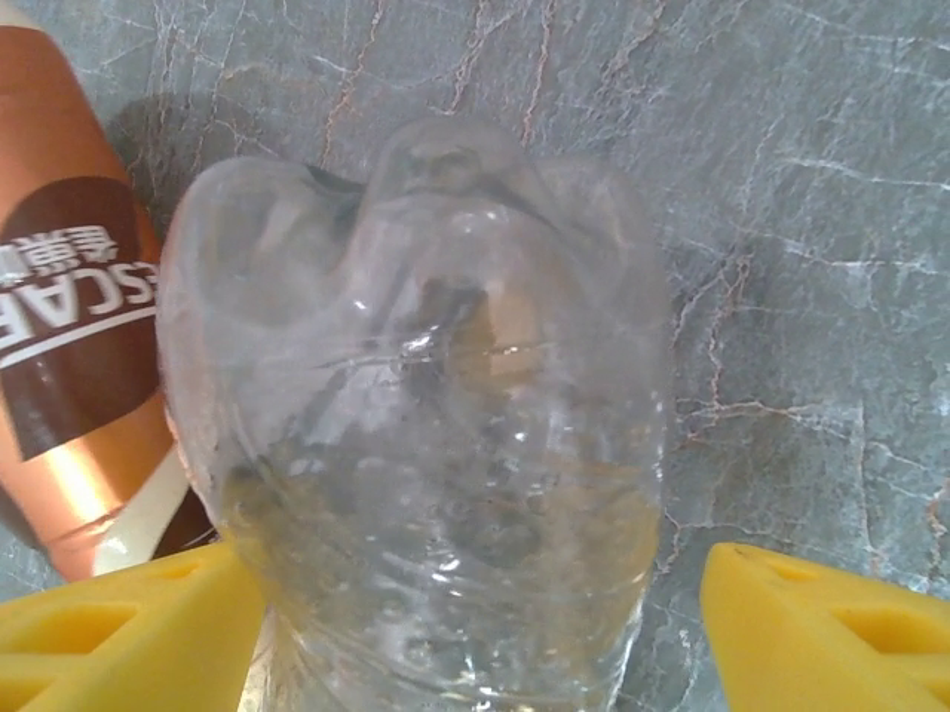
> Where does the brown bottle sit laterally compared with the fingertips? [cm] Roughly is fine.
left: 7
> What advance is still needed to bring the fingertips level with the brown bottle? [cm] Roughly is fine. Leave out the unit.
2
